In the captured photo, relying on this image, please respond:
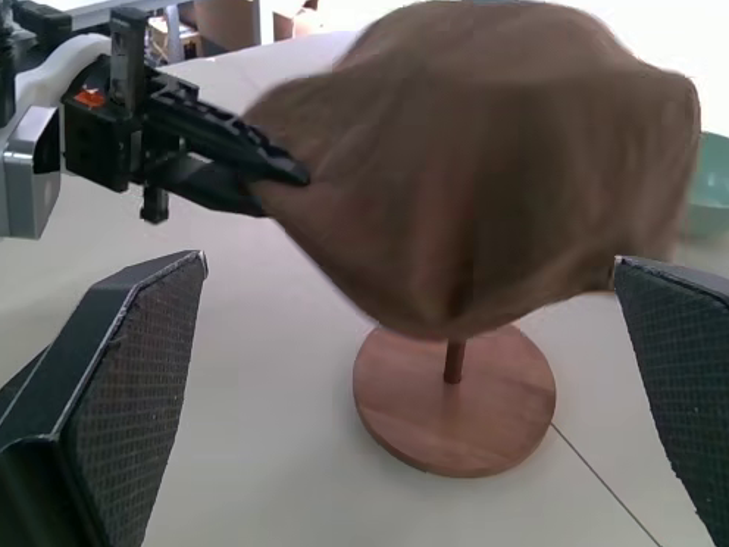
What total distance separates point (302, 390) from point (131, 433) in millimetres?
335

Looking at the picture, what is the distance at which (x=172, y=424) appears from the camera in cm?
8.8

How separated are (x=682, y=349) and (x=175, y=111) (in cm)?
21.2

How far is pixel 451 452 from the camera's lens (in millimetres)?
362

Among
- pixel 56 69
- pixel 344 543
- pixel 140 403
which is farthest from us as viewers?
pixel 344 543

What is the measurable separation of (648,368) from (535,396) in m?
0.309

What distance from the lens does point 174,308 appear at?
8.7 centimetres

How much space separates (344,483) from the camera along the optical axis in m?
0.354

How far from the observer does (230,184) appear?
0.252m

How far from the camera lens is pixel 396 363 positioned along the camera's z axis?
40.8cm

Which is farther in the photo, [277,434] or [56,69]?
[277,434]

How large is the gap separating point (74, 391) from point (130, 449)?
0.57 inches

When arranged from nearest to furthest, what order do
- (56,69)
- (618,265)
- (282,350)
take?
(618,265), (56,69), (282,350)

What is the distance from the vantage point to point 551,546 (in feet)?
1.085

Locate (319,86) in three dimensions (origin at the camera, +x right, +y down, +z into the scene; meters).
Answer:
(-0.021, -0.086, 0.261)

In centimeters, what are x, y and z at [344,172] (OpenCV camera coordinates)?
(-0.8, -4.2, 24.0)

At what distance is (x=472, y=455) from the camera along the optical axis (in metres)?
0.362

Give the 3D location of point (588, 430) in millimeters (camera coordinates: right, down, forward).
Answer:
(142, 99, 384)

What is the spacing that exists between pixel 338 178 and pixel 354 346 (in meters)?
0.211

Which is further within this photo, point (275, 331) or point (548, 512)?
point (275, 331)

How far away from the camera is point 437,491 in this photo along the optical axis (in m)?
0.352

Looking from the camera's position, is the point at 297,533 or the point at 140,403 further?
the point at 297,533

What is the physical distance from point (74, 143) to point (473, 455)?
281 millimetres
